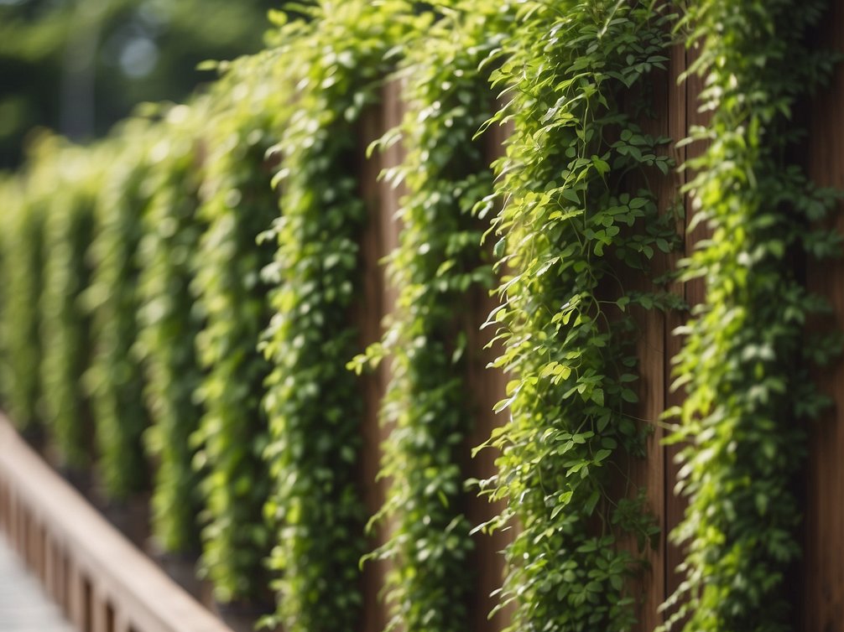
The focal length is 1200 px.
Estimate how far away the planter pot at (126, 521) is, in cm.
671.9
